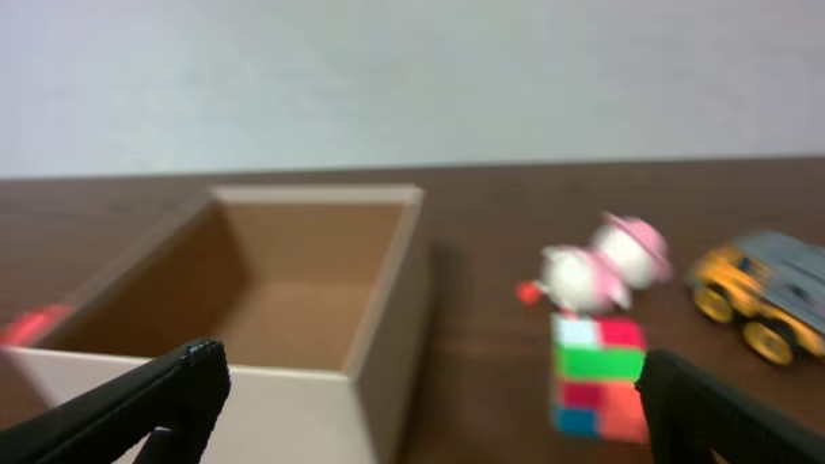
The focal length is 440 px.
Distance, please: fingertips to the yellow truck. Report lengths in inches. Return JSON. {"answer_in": 11.7}
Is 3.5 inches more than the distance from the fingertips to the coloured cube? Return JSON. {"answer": false}
